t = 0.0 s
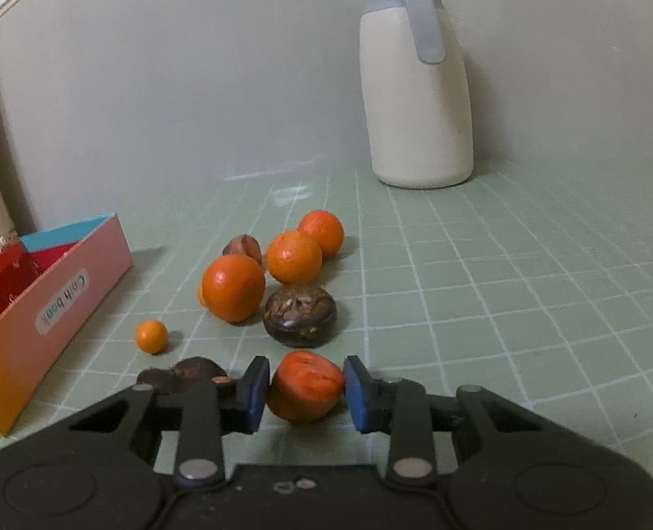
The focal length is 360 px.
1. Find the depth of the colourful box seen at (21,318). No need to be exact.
18 centimetres
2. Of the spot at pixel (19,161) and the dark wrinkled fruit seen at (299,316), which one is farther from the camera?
the spot at pixel (19,161)
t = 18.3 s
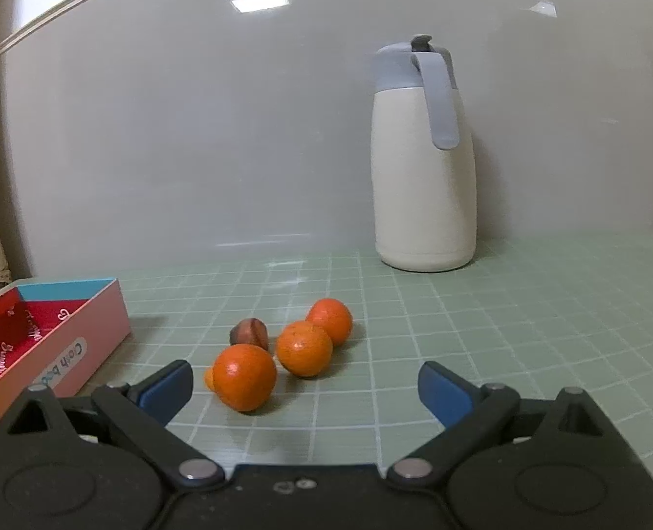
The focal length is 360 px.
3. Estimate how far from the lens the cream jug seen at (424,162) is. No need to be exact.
37 centimetres
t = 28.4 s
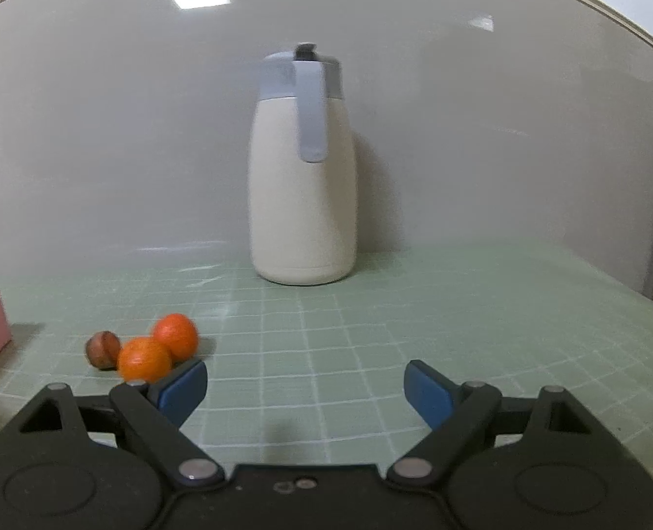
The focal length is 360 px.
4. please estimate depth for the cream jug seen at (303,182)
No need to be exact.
37 centimetres
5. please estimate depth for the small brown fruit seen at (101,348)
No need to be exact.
23 centimetres
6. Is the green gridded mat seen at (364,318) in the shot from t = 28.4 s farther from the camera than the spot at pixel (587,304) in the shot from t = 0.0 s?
yep
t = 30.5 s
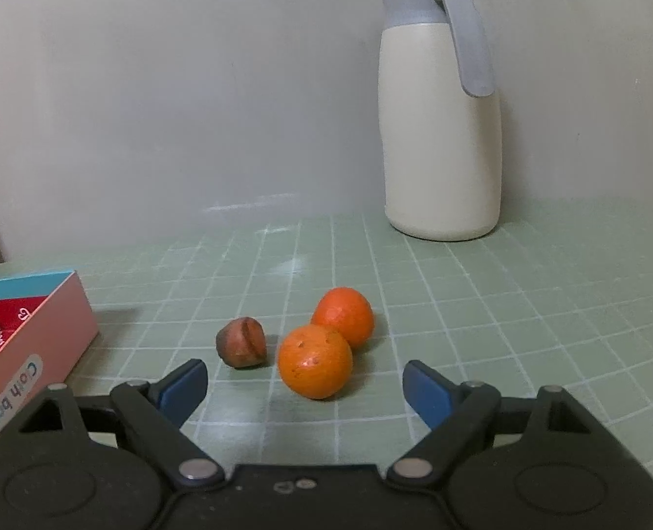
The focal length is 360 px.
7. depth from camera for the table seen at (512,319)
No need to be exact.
23 centimetres
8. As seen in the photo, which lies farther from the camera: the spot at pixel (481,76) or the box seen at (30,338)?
the spot at pixel (481,76)
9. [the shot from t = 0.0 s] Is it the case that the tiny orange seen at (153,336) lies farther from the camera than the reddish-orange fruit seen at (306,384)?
yep
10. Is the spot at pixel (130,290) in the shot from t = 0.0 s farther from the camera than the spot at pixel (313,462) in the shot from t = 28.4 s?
yep
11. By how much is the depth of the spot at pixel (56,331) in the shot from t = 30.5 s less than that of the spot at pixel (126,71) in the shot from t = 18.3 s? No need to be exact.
27 centimetres
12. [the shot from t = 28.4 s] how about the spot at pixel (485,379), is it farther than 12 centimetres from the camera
yep
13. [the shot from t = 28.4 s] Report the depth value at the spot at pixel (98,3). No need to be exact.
37 centimetres
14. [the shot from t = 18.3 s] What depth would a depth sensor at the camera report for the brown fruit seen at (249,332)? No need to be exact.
26 centimetres
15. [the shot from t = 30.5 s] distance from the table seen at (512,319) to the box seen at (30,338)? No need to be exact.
32 centimetres
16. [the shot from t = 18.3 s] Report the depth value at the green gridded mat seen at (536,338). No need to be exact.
26 centimetres
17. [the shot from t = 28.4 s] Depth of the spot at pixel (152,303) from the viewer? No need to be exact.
36 centimetres
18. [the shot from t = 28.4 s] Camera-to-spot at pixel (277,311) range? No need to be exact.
35 centimetres
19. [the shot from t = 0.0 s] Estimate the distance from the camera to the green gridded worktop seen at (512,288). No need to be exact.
21 centimetres
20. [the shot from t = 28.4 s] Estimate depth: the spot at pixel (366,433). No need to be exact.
20 centimetres
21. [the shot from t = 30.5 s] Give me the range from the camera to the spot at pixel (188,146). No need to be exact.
44 centimetres
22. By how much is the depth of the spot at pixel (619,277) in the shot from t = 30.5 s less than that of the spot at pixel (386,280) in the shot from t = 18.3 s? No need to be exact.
15 centimetres
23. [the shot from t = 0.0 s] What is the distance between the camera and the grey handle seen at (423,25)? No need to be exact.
28 centimetres
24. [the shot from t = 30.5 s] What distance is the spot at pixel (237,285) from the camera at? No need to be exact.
31 centimetres
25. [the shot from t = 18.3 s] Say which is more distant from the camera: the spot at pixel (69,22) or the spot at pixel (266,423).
the spot at pixel (69,22)
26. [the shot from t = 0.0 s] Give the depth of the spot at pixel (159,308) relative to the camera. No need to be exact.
26 centimetres
